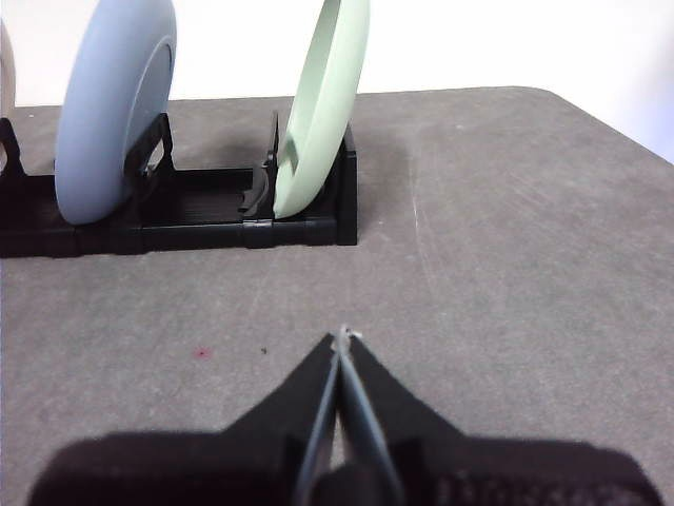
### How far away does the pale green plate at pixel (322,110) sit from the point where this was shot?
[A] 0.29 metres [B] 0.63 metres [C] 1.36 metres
[A] 0.29 metres

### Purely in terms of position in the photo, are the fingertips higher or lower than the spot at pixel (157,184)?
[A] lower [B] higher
[A] lower

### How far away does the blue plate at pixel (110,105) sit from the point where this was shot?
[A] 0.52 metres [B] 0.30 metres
[B] 0.30 metres

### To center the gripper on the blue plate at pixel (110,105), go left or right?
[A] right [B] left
[B] left

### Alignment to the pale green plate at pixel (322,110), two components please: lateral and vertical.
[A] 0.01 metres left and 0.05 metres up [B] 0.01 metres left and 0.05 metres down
[A] 0.01 metres left and 0.05 metres up

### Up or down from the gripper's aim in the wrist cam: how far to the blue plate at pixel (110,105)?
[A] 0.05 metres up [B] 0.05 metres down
[A] 0.05 metres up

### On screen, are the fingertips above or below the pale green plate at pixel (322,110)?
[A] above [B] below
[B] below

